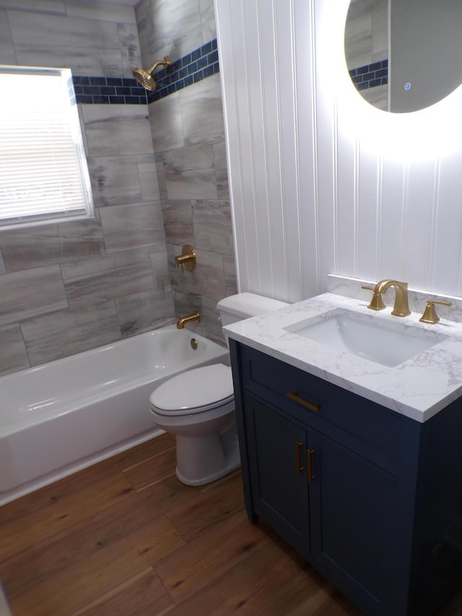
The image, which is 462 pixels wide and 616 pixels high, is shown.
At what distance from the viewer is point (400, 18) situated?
1.30 meters

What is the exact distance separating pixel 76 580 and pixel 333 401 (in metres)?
1.25

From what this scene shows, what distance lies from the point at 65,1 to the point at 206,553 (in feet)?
9.46

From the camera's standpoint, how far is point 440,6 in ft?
3.95

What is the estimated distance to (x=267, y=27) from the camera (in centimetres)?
173

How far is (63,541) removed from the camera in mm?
1809

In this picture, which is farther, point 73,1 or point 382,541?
point 73,1

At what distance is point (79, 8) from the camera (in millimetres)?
2420

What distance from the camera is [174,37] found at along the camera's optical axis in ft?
7.59

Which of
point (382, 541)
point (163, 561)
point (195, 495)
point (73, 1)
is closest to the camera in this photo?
point (382, 541)

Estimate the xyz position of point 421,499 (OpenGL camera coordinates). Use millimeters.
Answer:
(461, -462, -1026)

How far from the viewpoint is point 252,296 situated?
215cm

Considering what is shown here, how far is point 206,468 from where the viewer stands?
2053 mm

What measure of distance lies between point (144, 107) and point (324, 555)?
2.66 metres

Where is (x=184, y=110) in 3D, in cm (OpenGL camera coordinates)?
(-26, 110, -238)

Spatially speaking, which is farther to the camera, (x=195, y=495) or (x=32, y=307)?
(x=32, y=307)

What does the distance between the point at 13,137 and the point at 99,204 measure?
0.58m

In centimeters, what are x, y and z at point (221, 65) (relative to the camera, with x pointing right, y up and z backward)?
(-5, 115, -201)

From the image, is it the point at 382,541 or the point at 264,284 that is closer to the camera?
the point at 382,541

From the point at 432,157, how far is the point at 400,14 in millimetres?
446

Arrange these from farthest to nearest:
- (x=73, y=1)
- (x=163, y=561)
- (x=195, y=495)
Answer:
1. (x=73, y=1)
2. (x=195, y=495)
3. (x=163, y=561)

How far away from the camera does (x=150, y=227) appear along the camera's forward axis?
294 centimetres

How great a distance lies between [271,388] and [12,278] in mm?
1831
